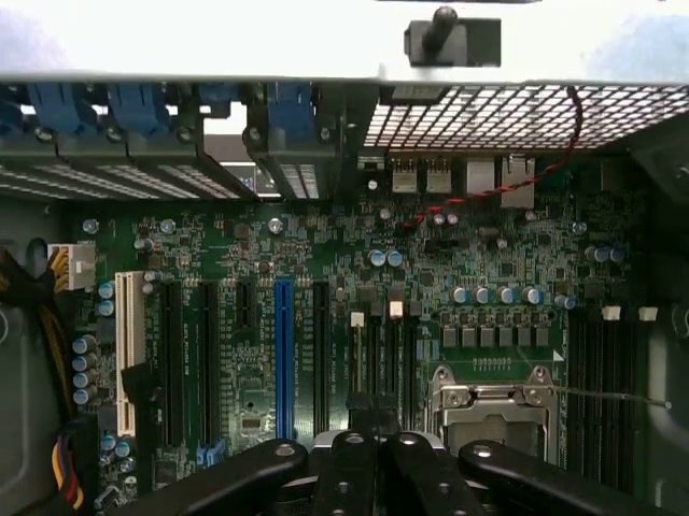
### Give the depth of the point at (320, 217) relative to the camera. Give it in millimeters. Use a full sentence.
Looking through the camera, the point at (320, 217) is about 235 mm away.

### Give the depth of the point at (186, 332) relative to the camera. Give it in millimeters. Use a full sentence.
The point at (186, 332) appears at a camera distance of 234 mm.

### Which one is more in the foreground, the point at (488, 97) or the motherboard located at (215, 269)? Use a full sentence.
Of the point at (488, 97) and the motherboard located at (215, 269), the lower depth value goes to the point at (488, 97).

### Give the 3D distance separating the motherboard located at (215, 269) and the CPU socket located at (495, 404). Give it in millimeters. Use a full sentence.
Measured point to point, the motherboard located at (215, 269) and the CPU socket located at (495, 404) are 173 mm apart.

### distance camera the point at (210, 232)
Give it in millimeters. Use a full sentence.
In this image, the depth of the point at (210, 232) is roughly 233 mm.

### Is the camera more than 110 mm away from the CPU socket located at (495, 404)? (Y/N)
Y

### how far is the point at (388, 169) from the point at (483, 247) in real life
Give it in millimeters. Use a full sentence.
As the crow flies, the point at (483, 247) to the point at (388, 169) is 70 mm.

